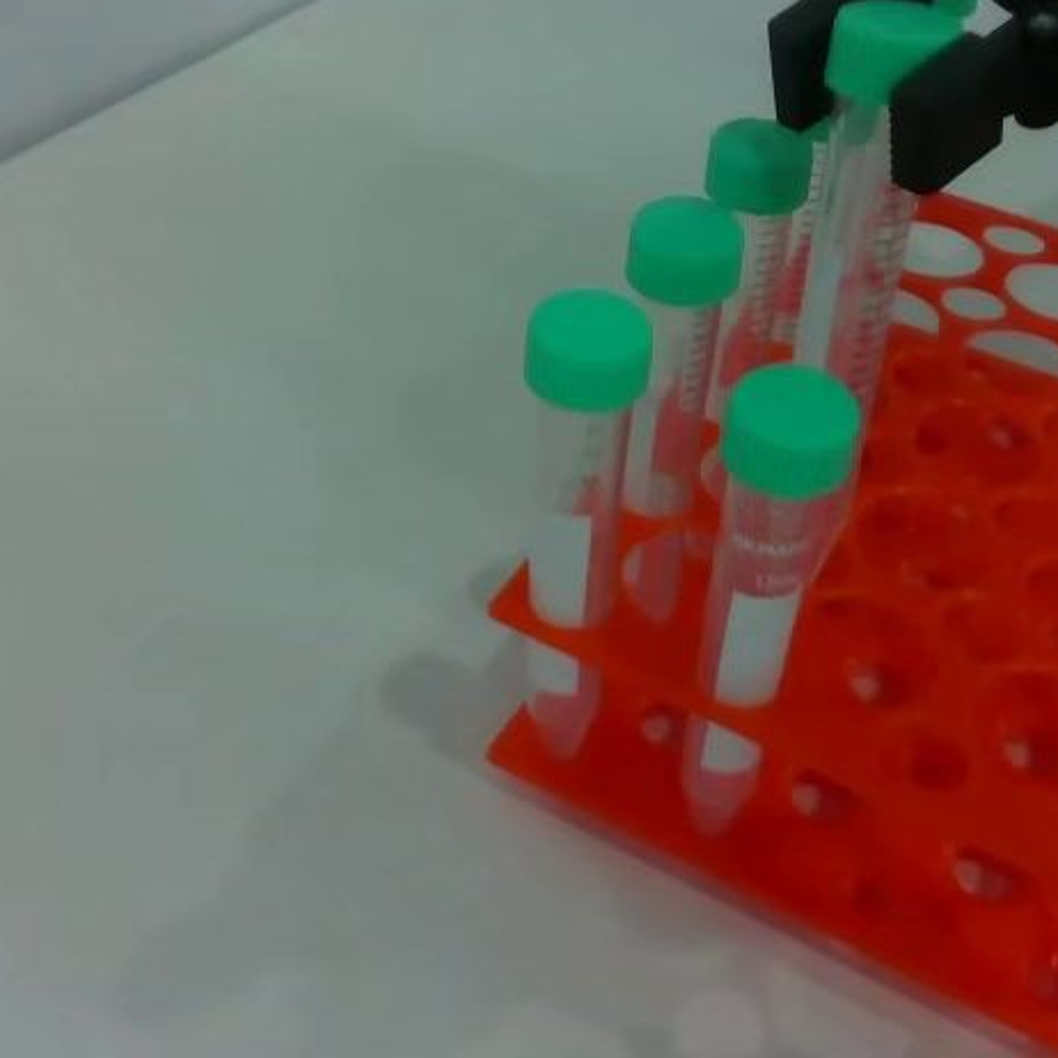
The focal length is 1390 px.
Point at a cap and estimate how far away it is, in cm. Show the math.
Pixel: (795, 422)
Opposite edges: (776, 496), (805, 366)
Span in pixels = √((805 − 776)² + (496 − 366)²) = 133 px
Physical span ≈ 2.1 cm
Depth = focal length × physical span ÷ span in pixels = 1390 × 2.1 ÷ 133 = 21.9 cm
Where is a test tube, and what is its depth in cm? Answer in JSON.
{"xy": [587, 369], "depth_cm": 21.9}
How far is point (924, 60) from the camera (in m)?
0.224
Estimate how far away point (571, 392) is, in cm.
22.2
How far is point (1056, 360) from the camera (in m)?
0.352
